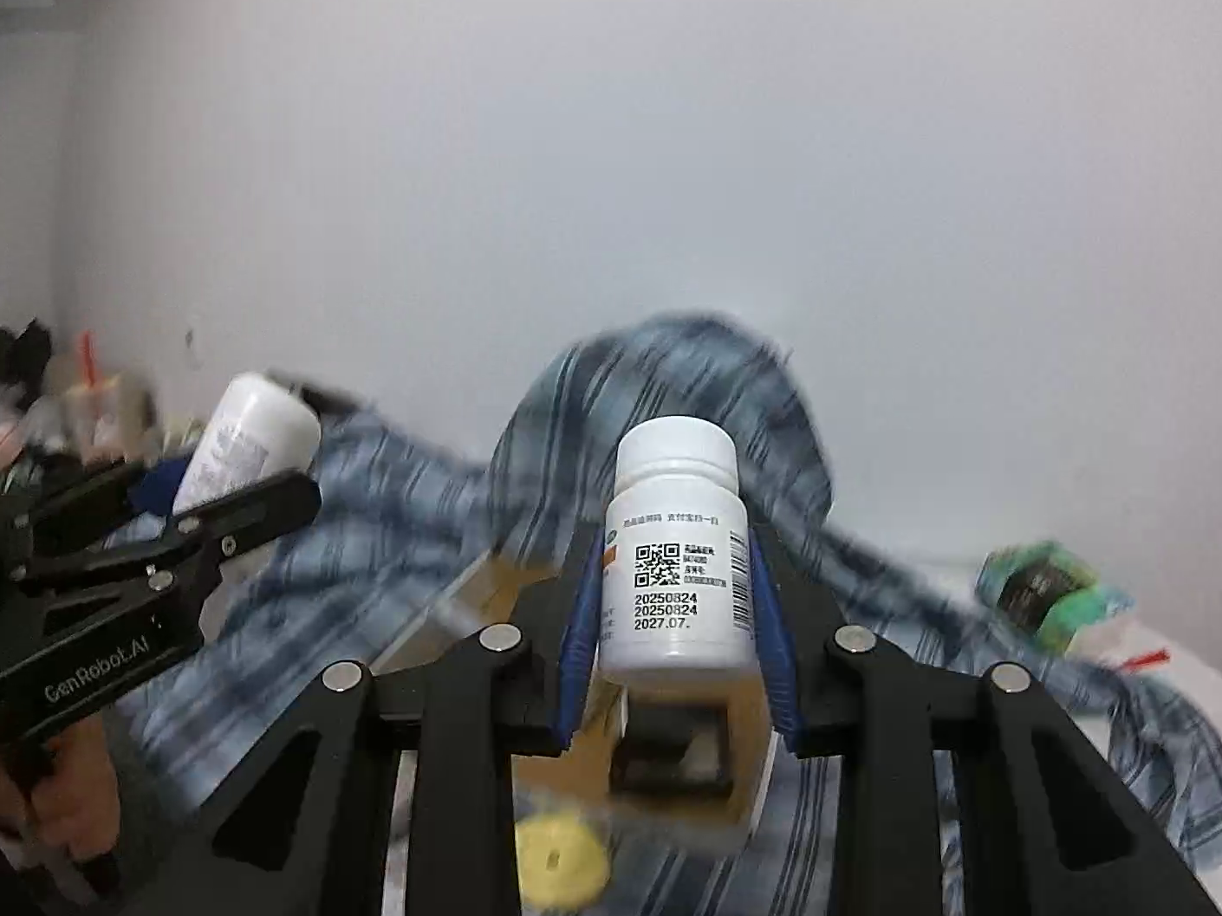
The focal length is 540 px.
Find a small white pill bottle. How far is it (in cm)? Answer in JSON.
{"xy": [678, 594], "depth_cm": 9.7}
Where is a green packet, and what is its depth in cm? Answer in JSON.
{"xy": [1049, 594], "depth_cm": 33.8}
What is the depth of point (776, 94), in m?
0.415
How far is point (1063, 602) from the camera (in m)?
0.322
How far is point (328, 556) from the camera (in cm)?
37.9
